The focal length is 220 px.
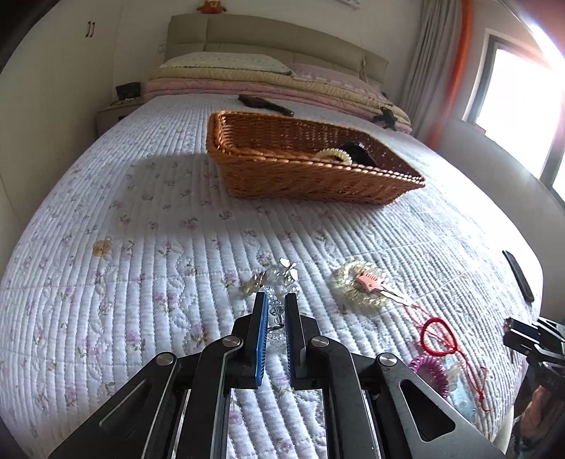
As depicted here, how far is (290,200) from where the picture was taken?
0.249 m

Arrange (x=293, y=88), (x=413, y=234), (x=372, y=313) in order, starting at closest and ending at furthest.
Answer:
(x=372, y=313), (x=413, y=234), (x=293, y=88)

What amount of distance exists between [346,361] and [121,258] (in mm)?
177

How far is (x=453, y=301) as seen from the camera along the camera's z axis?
183mm

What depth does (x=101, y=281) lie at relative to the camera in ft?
0.422

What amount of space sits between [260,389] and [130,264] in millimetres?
135

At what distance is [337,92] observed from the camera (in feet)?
3.375

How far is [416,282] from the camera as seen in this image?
19.7 cm

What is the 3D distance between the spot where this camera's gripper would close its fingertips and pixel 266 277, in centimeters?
3.6

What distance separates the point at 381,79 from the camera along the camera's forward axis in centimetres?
145.6

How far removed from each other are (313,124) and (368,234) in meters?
0.219

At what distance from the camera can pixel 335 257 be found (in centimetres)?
19.9

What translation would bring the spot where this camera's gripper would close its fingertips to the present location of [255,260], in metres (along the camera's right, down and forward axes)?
(-0.018, -0.020, 0.047)

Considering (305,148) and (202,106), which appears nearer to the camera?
(305,148)

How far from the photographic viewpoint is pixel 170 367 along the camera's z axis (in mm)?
61

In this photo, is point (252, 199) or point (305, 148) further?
point (305, 148)

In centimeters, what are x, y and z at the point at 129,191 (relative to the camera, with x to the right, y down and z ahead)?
(-17.6, -6.0, 20.9)

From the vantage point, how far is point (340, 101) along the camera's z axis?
1062 millimetres

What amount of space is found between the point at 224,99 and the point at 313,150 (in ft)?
2.040

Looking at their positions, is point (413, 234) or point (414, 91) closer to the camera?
point (413, 234)

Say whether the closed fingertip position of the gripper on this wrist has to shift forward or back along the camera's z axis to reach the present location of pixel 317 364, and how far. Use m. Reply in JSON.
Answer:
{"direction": "back", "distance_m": 0.056}

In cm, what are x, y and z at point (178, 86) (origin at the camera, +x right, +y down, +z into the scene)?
(-47.6, -74.5, 77.2)

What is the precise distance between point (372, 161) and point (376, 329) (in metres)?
0.254

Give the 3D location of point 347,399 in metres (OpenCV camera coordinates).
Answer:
(0.021, 0.047, 0.050)

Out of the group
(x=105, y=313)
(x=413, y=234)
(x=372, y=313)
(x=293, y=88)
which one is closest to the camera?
(x=105, y=313)

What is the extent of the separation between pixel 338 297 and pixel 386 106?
4.941ft

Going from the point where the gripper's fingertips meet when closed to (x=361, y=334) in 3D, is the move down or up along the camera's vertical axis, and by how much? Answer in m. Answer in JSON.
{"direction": "down", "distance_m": 0.034}
